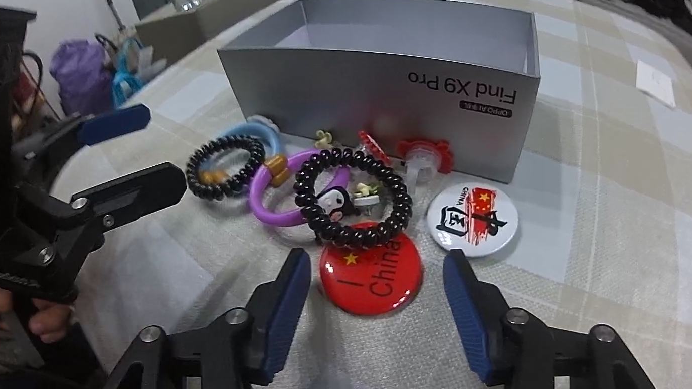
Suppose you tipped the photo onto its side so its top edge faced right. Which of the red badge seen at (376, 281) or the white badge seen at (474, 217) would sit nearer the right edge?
the white badge
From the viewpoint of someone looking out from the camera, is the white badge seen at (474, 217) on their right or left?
right
